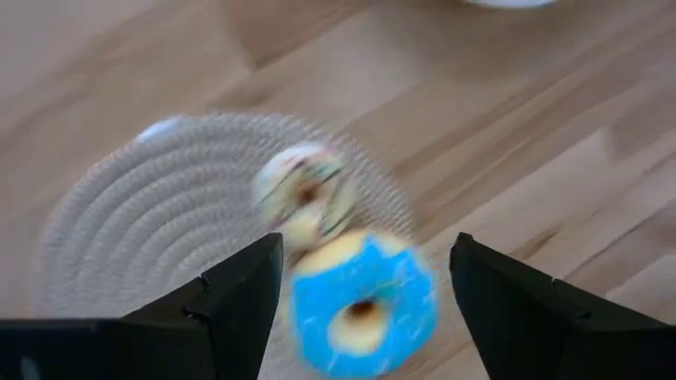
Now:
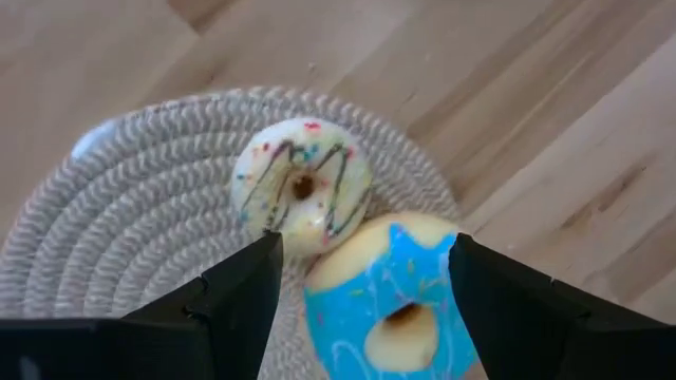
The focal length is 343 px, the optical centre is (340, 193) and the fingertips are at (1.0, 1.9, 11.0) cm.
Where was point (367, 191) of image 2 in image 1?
[351, 208]
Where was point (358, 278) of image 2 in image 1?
[333, 272]
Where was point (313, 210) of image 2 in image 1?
[311, 215]
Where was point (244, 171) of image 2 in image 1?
[266, 176]
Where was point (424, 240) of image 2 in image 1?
[387, 251]
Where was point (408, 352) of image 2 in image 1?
[359, 339]
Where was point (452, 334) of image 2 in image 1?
[397, 330]
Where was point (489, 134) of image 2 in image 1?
[450, 183]
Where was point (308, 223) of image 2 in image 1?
[306, 223]
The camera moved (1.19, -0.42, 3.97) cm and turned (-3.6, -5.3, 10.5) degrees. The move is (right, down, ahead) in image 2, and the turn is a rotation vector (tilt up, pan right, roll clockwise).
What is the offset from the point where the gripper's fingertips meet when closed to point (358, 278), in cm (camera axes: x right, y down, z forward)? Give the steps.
Same point in image 1: (333, 272)
Lens distortion: small
With the camera's turn undone = (333, 272) rotated by (3.6, 5.3, -10.5) degrees = (377, 247)
Parallax in y = 247 - 278 = -31 px
Pixels from centre = 247 - 193 = 54 px
Depth = (focal length * move down - pixels from centre * move ahead) / parallax = (343 * (-0.42) - 54 * 3.97) / (-31) = (-144.06 - 214.38) / (-31) = -358.44 / (-31) = 11.6 cm
Right of the camera = (x - centre x) * depth / focal length = (358 - 340) * 11.6 / 343 = 0.6 cm
Down from the camera = (y - centre y) * depth / focal length = (278 - 193) * 11.6 / 343 = 2.9 cm
From the fingertips = (right, down, depth) - fingertips = (0.6, 2.9, 11.6) - (1.0, 1.9, 11.0) = (-0.4, 1.0, 0.6) cm
If I closed now, would that point be between the fingertips? maybe
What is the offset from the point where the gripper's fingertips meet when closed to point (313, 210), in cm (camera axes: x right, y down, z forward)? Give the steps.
Same point in image 1: (311, 215)
Lens distortion: small
With the camera's turn undone = (311, 215) rotated by (3.6, 5.3, -10.5) degrees = (345, 195)
Parallax in x = 345 - 313 = 32 px
Pixels from centre = 345 - 340 = 5 px
Depth = (focal length * move right - pixels from centre * move ahead) / parallax = (343 * 1.19 - 5 * 3.97) / 32 = (408.17 - 19.85) / 32 = 388.32 / 32 = 12.1 cm
Right of the camera = (x - centre x) * depth / focal length = (313 - 340) * 12.1 / 343 = -1.0 cm
Down from the camera = (y - centre y) * depth / focal length = (210 - 193) * 12.1 / 343 = 0.6 cm
From the fingertips = (right, down, depth) - fingertips = (-1.0, 0.6, 12.1) - (1.0, 1.9, 11.0) = (-2.0, -1.3, 1.1) cm
If I closed now, would that point be between the fingertips? no
